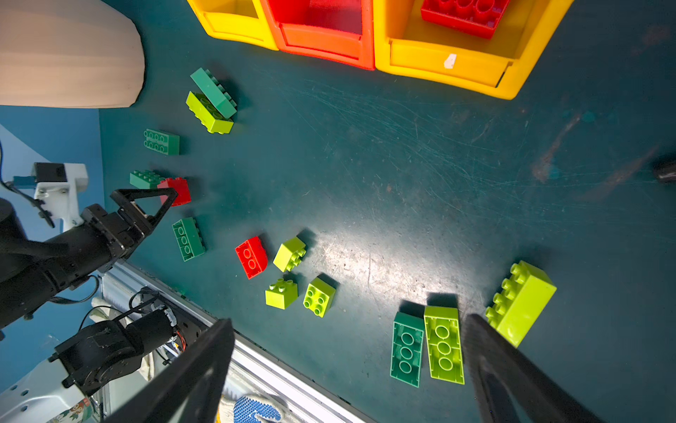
Would you need to slide right to line up with the short lime brick at (529, 289)? Return JSON. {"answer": true}
Please tell me the depth of the short lime brick at (529, 289) as seen from the camera. Measure in m. Return JSON. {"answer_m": 0.195}
